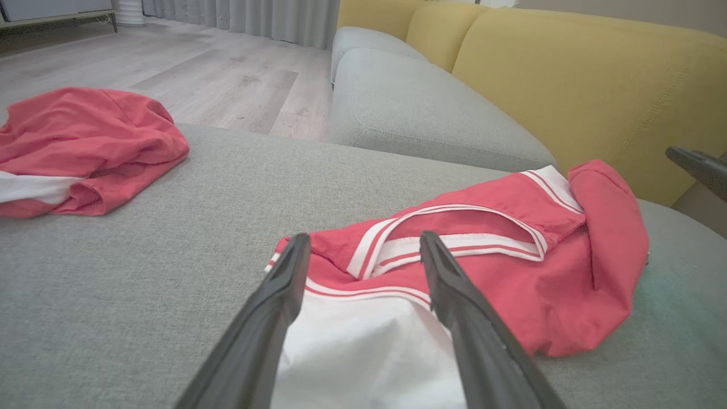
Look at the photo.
Tell me the distance from the viewpoint to pixel (558, 359).
(1) 18.5cm
(2) 72.5cm
(3) 9.4cm
(4) 36.7cm
(1)
Report the depth value at pixel (430, 209).
(1) 12.4cm
(2) 95.0cm
(3) 48.1cm
(4) 24.4cm
(4)
Where along the depth axis is pixel (285, 20), counting from the camera?
(1) 1393.1cm
(2) 306.2cm
(3) 507.3cm
(4) 840.7cm
(2)
So how far is pixel (181, 333) from pixel (558, 359)?
(1) 24.1cm
(2) 38.2cm
(3) 60.7cm
(4) 96.2cm
(1)
Looking at this photo, would you say pixel (644, 53) is nearer to the camera than pixel (75, 105)?
(1) No
(2) Yes
(1)
Depth of pixel (181, 333) from the viewer?
(1) 29.9cm
(2) 15.4cm
(2)
Along the viewing direction, how far away is pixel (335, 245)?
(1) 39.5cm
(2) 19.3cm
(3) 27.6cm
(2)
Please compute the straight-line distance between pixel (644, 53) and pixel (75, 105).
(1) 229.1cm
(2) 149.4cm
(3) 97.4cm
(4) 63.5cm
(3)
